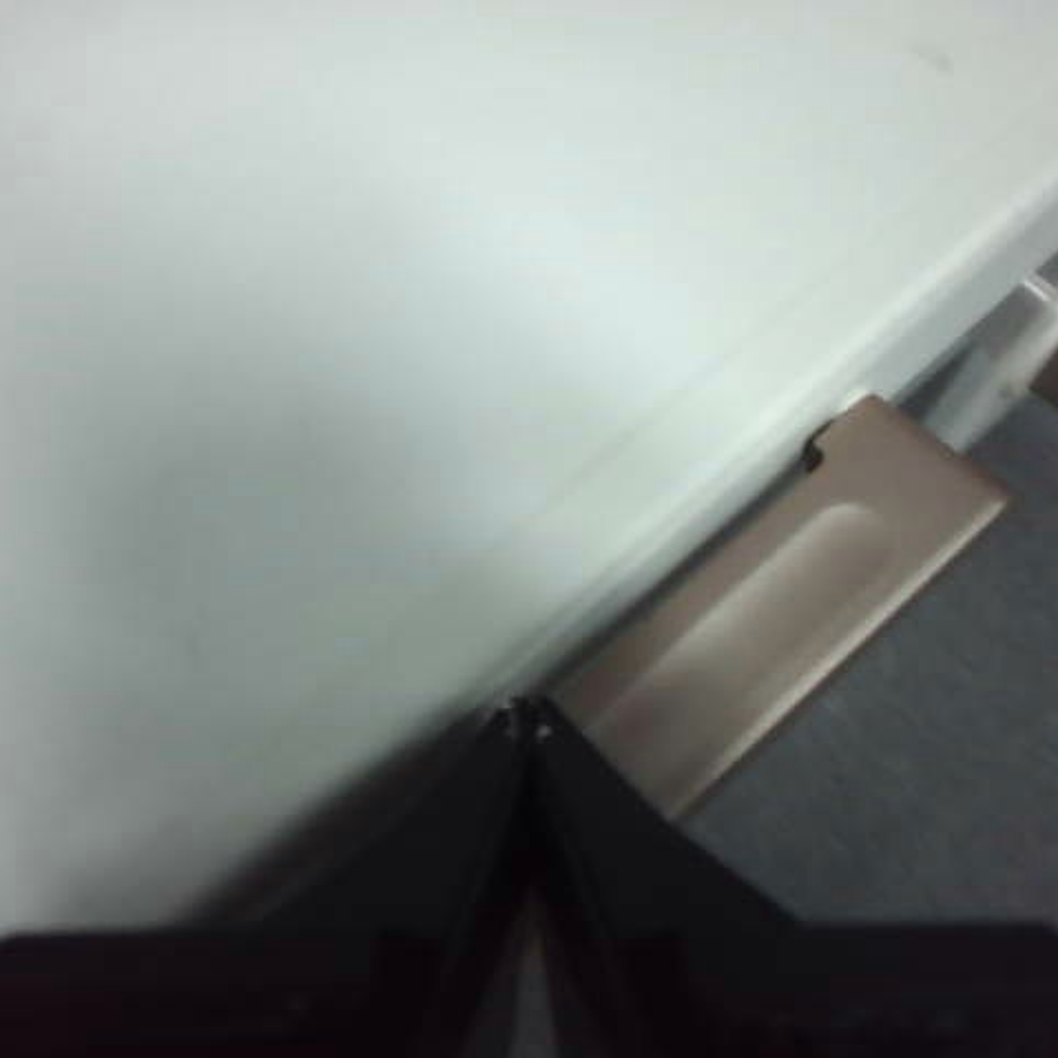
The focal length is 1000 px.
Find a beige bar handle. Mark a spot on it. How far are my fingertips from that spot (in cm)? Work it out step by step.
Where the fingertips would meet: pixel (536, 774), depth ≈ 12.3 cm
Beige bar handle: pixel (775, 609), depth ≈ 13.1 cm
Forward = object depth − fingertip depth = 13.1 − 12.3 = 0.8 cm
Right of the fingertips ≈ 3.1 cm
Down from the fingertips ≈ -2.0 cm
Straight-line distance = √(forward² + right² + down²) = √(0.8² + 3.1² + (-2.0)²) = 3.8 cm
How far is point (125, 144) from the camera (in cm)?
16.3
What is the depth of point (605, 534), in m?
0.129
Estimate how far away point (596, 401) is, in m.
0.136
